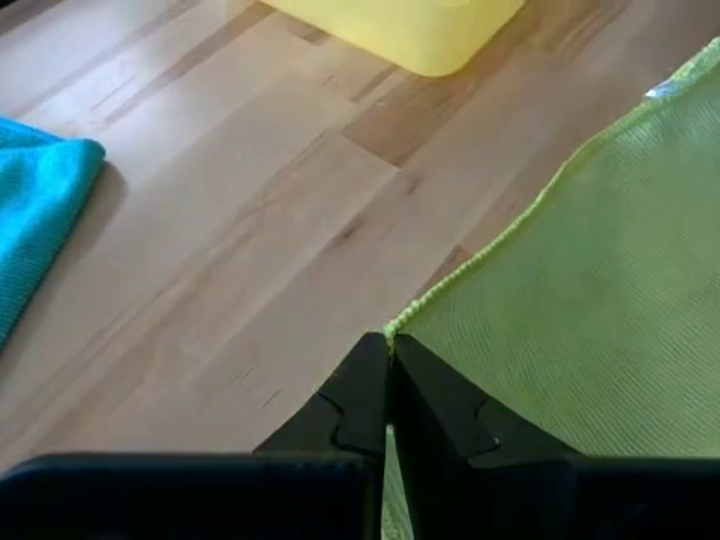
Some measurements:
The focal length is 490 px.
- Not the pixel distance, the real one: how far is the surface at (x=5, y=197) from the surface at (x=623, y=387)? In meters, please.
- 0.267 m
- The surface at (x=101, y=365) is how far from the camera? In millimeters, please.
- 181 mm
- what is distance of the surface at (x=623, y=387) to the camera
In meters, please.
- 0.171 m
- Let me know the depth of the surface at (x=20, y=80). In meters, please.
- 0.262 m
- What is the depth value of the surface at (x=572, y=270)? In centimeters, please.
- 19.2 cm
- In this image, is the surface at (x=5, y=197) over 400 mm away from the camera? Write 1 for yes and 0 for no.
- 0
